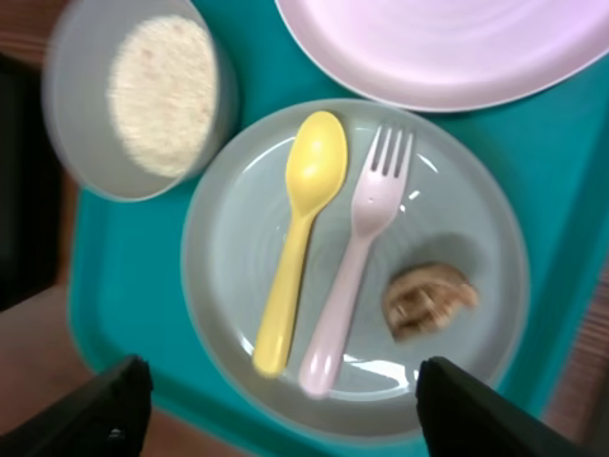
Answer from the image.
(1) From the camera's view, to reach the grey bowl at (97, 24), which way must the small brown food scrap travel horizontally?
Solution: Left
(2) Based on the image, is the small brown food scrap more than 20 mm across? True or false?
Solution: True
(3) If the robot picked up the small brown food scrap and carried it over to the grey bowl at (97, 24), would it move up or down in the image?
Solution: Up
